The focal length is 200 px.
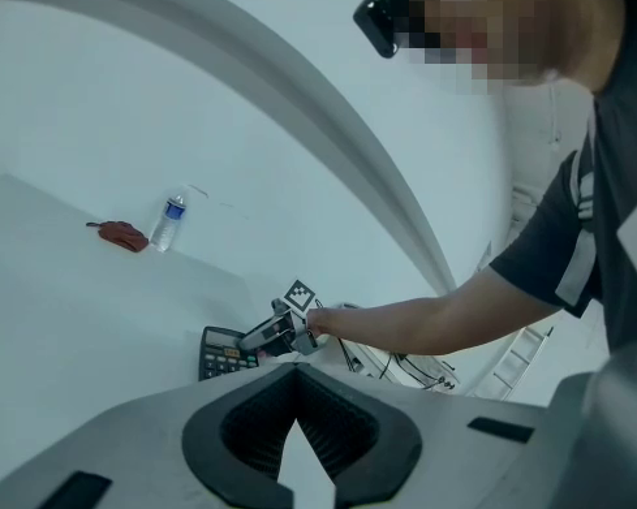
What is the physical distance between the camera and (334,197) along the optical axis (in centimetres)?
74.5

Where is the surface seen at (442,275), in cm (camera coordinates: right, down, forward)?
(95.5, 14.6, 141.7)

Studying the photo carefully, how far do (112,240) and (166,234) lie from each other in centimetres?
15.7

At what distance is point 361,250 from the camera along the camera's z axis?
0.924 m

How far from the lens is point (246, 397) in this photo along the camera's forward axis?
6.3 centimetres

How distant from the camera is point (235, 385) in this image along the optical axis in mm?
71

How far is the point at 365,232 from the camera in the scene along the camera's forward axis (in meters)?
0.890

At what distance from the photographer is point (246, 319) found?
0.511 meters

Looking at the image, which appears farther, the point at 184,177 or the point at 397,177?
the point at 397,177

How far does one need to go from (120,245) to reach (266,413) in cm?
60.6

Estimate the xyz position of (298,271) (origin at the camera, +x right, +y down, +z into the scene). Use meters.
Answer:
(-0.079, 0.069, 0.800)

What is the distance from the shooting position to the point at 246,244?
65.1 cm

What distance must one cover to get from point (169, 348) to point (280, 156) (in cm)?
60.6

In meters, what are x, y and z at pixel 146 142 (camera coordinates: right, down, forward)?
(-0.481, -0.342, 0.403)

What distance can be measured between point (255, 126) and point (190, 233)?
0.392m

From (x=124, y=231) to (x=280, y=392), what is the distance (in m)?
0.647

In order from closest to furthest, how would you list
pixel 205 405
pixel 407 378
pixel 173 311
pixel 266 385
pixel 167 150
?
pixel 205 405 < pixel 266 385 < pixel 173 311 < pixel 167 150 < pixel 407 378

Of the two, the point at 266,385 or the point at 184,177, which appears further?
the point at 184,177

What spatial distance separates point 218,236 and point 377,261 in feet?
2.493

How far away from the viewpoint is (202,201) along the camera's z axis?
1.751ft

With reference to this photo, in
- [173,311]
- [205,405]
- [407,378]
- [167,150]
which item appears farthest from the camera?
[407,378]

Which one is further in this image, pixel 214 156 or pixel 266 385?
pixel 214 156

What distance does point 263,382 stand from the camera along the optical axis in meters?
0.077
